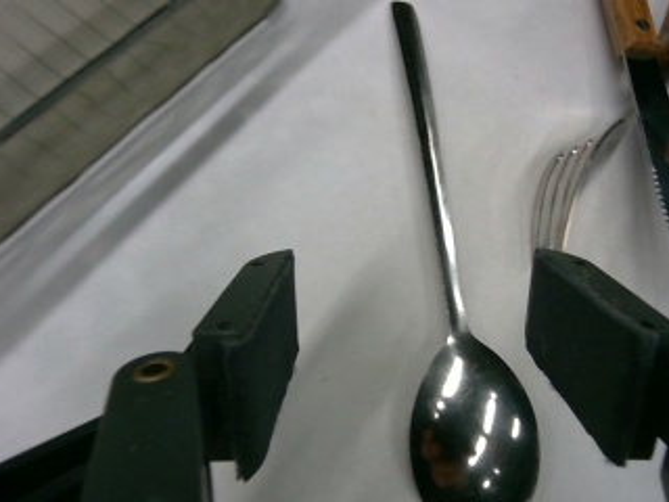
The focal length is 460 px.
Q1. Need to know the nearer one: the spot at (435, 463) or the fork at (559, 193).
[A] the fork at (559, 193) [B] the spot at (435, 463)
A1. B

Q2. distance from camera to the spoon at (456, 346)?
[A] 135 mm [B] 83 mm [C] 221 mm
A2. A

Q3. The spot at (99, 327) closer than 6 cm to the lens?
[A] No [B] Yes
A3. A

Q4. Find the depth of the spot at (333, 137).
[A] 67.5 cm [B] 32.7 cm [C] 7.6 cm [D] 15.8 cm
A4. D

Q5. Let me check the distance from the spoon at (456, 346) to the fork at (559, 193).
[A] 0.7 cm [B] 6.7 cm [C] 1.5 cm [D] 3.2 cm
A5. B

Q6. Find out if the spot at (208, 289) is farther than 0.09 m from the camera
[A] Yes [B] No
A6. A

